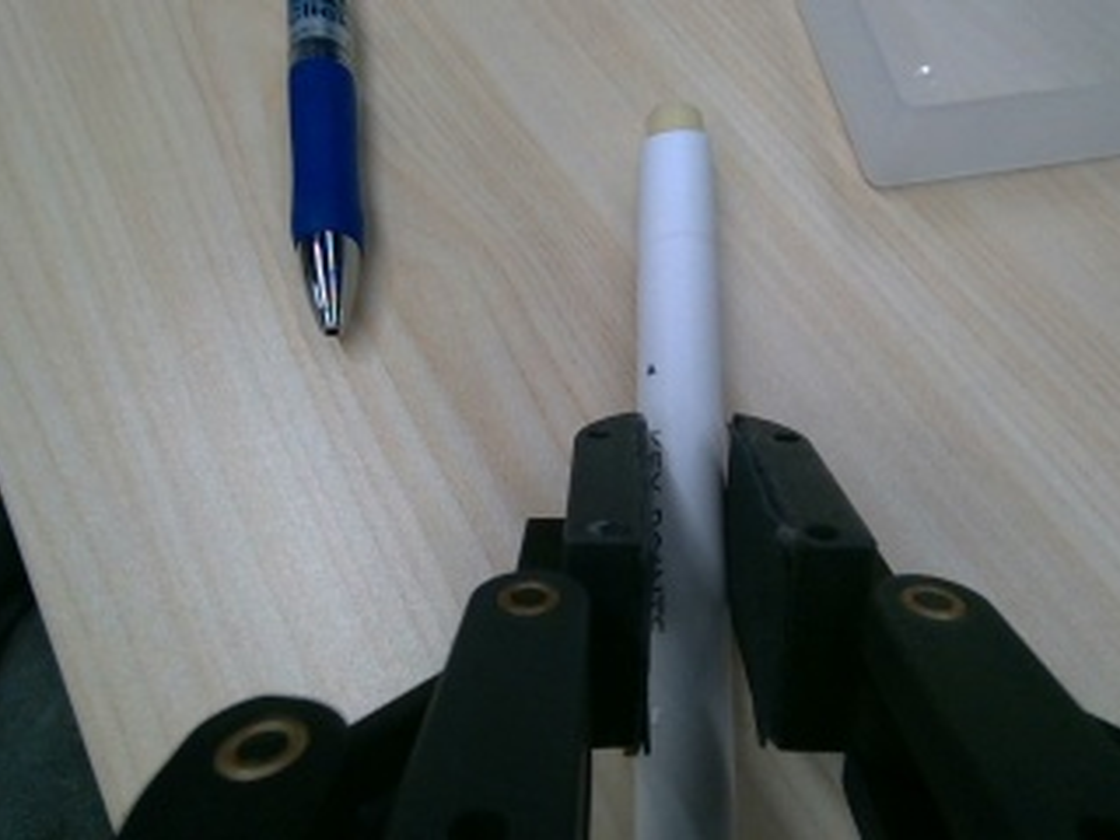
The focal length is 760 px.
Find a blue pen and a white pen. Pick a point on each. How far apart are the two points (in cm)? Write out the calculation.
Blue pen: at (323, 85), depth ~ 13.5 cm
White pen: at (684, 775), depth ~ 8.1 cm
Gap across the image ~ 11.5 cm
Depth gap = 13.5 - 8.1 = 5.4 cm
Total distance = sqrt(gap across the image**2 + depth gap**2) = sqrt(11.5**2 + 5.4**2) = 12.7 cm
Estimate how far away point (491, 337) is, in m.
0.127
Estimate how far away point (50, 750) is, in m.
0.184
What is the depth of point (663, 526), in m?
0.091
